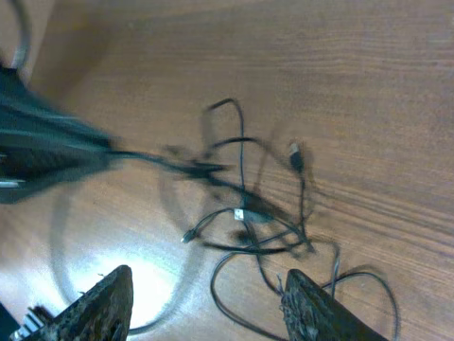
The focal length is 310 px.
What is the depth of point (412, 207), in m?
0.290
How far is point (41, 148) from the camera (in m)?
0.153
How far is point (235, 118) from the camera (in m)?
0.426
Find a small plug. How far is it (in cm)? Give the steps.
Location: (296, 160)
Endpoints: (292, 142), (300, 173)
Size in pixels = √((300 − 292)² + (173 − 142)²) = 32 px
Real size ≈ 4.0 cm
Distance from the camera = focal length × real size / size in pixels = 310 × 4.0 / 32 = 38.8 cm
